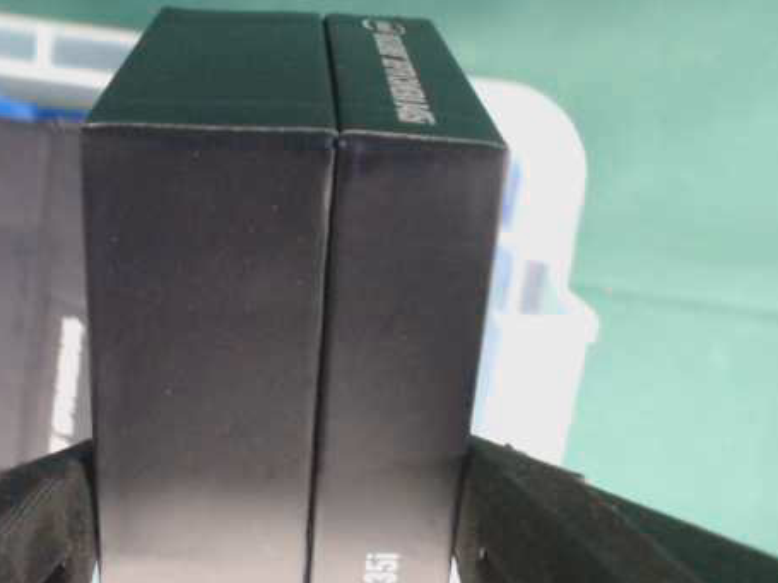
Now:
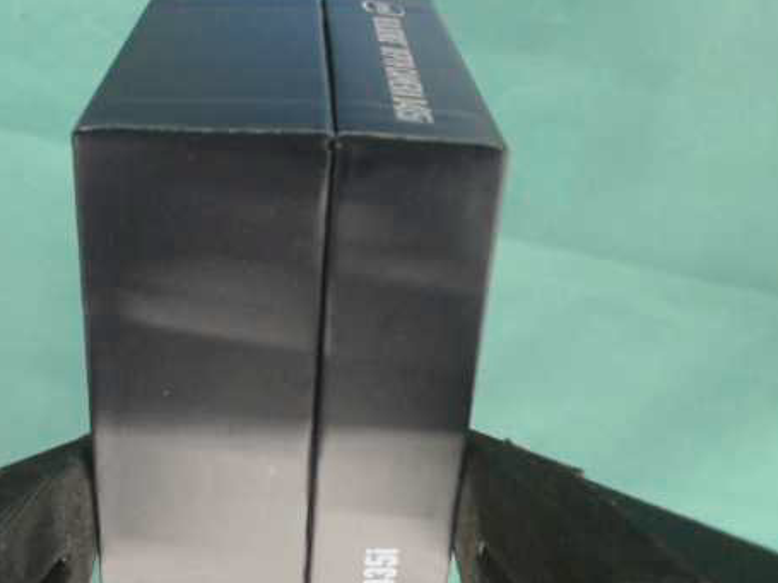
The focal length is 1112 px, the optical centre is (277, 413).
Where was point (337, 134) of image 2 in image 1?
moved
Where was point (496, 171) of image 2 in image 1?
moved
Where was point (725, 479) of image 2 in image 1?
out of view
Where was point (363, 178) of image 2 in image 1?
moved
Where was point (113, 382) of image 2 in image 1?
moved
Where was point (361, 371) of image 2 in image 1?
moved
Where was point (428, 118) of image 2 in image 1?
moved
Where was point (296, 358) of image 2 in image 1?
moved
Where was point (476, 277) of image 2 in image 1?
moved
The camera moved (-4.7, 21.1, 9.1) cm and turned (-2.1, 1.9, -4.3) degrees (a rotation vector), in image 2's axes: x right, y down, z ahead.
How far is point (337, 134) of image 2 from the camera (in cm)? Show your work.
Same point in image 1: it moved, so can't triangulate
Estimated depth: about 11.7 cm
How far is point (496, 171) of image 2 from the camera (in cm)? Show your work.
Same point in image 1: it moved, so can't triangulate
Estimated depth: about 11.9 cm
